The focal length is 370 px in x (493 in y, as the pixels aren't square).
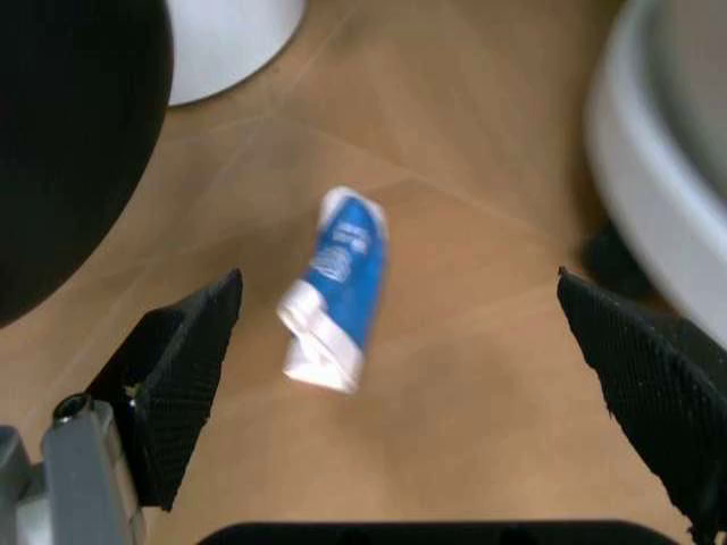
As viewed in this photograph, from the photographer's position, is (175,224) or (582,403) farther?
(175,224)

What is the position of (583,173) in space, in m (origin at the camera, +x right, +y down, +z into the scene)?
(0.241, -0.081, 0.386)

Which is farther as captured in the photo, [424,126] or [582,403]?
[424,126]

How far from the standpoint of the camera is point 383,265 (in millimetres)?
332

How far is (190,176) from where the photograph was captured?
1.471ft

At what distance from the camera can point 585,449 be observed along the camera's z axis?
10.73 inches

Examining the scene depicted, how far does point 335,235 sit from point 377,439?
0.429 ft

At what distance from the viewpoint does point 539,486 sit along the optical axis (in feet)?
0.870

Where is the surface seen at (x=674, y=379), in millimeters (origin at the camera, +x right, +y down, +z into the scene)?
(66, 17, 74)

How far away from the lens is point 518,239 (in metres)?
0.358

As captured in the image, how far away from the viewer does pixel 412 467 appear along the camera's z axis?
11.03 inches

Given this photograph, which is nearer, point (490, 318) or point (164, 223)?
point (490, 318)

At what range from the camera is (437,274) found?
1.152 feet

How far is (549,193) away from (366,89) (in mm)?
250

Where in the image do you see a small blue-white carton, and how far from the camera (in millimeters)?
(335, 291), 288 millimeters

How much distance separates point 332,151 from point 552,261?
259 mm

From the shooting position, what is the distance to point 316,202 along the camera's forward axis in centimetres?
40.7

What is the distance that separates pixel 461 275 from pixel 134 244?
1.183ft
